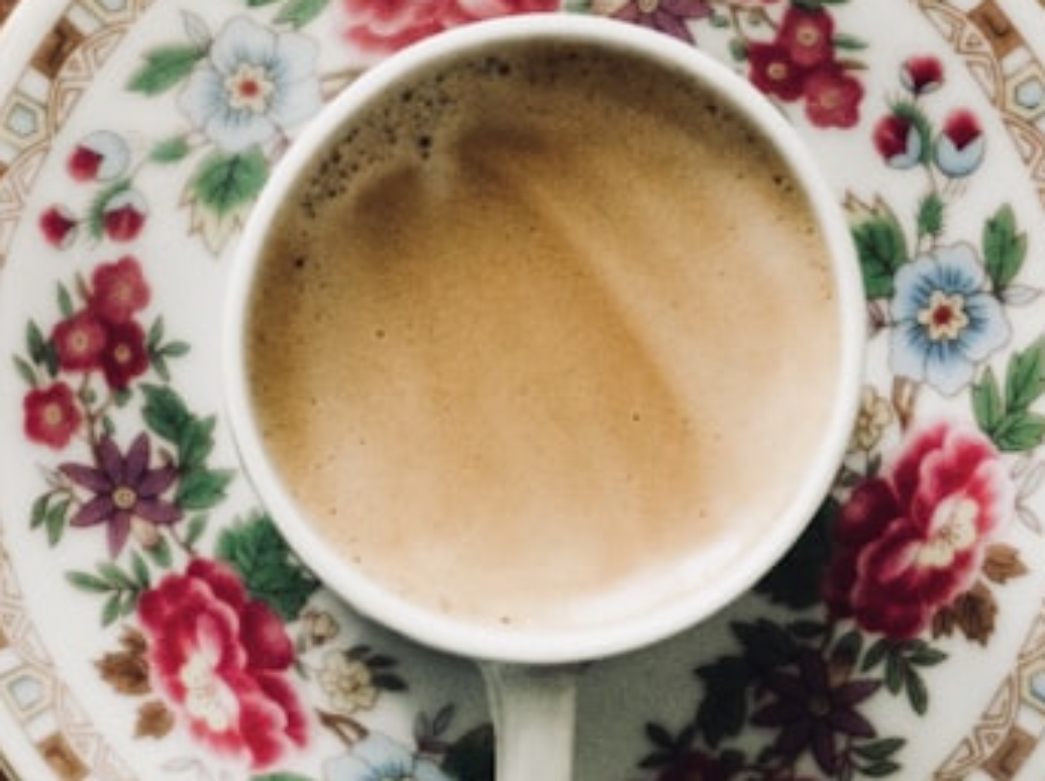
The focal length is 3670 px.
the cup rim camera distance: 32.8 cm
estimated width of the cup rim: 5.8 cm
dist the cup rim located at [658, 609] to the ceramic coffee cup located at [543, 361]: 2.6 cm
